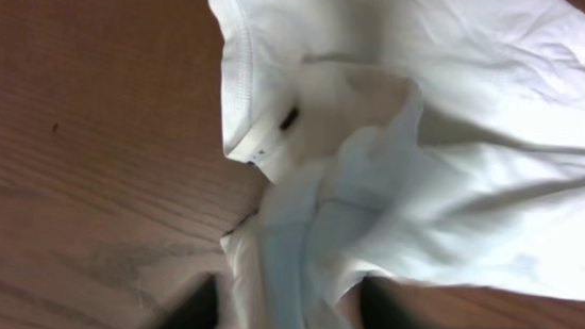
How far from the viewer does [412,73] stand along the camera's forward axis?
0.237 meters

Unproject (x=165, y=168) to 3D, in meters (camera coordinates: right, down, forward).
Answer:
(-0.087, 0.003, 0.235)

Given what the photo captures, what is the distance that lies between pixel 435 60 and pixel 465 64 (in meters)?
0.021

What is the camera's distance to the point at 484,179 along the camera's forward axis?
9.30 inches

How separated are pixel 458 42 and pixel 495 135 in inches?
2.73

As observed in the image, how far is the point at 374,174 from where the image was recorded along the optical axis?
0.764ft

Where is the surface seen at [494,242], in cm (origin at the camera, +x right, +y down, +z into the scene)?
(13.7, 5.3, 23.4)

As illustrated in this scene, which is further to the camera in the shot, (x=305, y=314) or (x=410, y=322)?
(x=305, y=314)

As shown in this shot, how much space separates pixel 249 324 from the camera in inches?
9.09

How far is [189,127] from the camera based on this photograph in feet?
0.773

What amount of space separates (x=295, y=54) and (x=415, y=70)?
0.083 metres

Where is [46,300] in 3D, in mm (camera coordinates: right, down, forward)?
(-169, 94, 233)

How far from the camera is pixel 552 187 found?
0.238 metres

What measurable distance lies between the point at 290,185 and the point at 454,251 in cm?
12.0

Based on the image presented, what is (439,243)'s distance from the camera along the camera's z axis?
234 millimetres

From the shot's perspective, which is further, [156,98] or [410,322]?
[156,98]

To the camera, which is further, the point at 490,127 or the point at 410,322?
the point at 490,127

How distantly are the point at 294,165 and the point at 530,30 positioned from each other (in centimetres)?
18.7

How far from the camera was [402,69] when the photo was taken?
23.7cm

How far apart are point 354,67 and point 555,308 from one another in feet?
0.722

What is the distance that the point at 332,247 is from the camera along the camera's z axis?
0.233 metres
